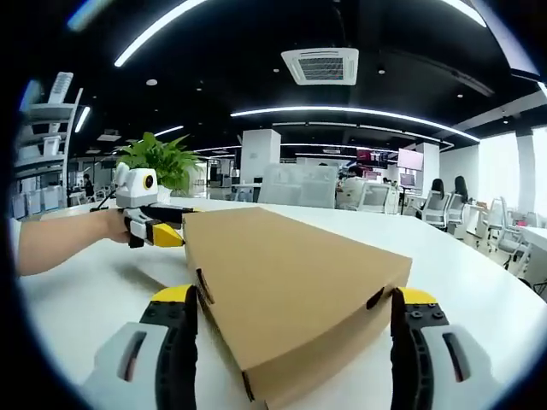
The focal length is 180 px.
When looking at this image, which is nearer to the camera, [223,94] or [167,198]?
[167,198]

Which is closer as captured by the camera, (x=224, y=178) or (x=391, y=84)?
(x=391, y=84)

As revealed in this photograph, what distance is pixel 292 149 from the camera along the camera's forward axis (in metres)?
5.498

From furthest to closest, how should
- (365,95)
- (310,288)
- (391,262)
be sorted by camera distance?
(365,95) > (391,262) > (310,288)

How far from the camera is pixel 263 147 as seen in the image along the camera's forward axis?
195.40 inches

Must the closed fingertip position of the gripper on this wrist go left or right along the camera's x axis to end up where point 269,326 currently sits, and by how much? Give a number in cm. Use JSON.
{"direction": "left", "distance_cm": 1.9}

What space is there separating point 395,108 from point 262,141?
3.651 metres

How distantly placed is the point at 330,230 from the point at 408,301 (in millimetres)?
490

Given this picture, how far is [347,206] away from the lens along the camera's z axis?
2.331m

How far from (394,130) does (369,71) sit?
2982mm

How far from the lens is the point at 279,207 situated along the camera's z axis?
2.981 ft

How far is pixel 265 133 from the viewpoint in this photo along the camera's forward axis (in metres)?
4.902

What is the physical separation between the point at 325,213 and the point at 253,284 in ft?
2.412

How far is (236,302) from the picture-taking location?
8.2 centimetres

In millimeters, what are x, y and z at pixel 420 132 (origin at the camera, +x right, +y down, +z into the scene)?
(3974, -2258, 3982)

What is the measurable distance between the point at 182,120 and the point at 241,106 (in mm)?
1746

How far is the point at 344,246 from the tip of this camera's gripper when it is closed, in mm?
54

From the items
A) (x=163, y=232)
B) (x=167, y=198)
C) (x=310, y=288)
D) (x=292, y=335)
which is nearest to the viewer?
(x=292, y=335)

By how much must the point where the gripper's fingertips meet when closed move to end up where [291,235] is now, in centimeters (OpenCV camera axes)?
(-0.8, -2.7, 5.8)

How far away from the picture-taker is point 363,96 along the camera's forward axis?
2.813 m

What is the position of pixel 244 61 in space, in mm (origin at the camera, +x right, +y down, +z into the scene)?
(-642, -2139, 1932)

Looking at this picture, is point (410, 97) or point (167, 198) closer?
point (167, 198)

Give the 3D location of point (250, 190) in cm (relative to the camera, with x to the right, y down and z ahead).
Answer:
(-85.7, -41.3, 411.7)

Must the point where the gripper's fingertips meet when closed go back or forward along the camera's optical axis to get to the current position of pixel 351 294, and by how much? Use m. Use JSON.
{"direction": "back", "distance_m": 0.037}

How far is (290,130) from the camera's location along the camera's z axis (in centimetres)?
515.8

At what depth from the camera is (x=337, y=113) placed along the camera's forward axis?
12.845 feet

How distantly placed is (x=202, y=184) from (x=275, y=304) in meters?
5.479
